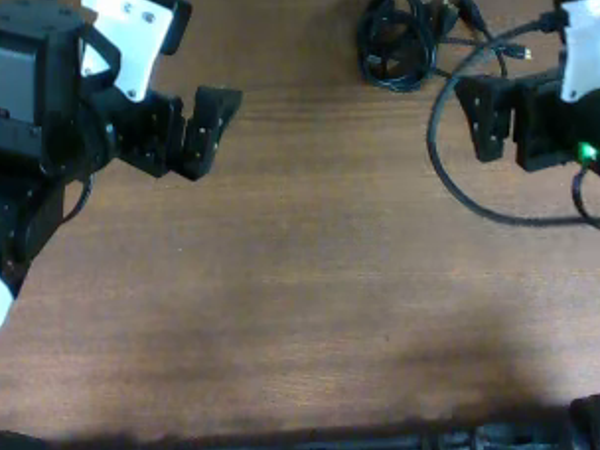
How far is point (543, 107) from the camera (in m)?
0.635
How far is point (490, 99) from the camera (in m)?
0.642
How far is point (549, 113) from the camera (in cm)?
63.9
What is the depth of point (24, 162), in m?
0.534
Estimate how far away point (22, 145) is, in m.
0.529
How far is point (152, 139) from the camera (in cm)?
63.4
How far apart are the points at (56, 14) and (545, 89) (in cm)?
33.8
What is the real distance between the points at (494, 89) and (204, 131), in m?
0.207
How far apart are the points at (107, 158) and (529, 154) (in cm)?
30.0
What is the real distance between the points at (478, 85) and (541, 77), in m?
0.045
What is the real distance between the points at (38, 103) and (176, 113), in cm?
11.6
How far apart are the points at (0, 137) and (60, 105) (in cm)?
4.0
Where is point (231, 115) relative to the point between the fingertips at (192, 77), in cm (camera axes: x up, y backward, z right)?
-3.0, 3.2, 3.3
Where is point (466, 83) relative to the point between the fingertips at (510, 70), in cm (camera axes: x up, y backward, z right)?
-1.3, 3.9, -4.4
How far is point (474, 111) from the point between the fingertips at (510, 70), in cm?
6.4
